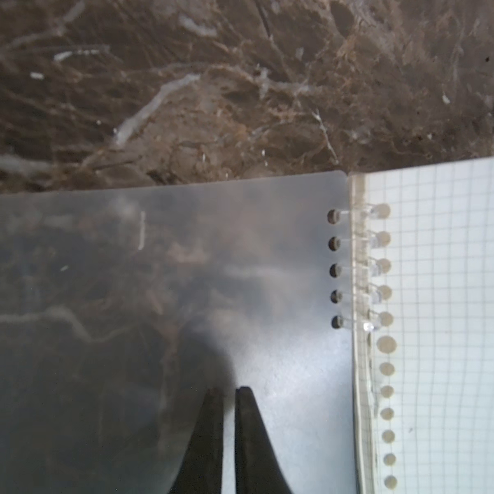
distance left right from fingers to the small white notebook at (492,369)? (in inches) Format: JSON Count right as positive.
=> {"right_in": 3.9}
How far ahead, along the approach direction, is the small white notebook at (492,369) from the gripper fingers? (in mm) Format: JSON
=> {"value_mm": 10}
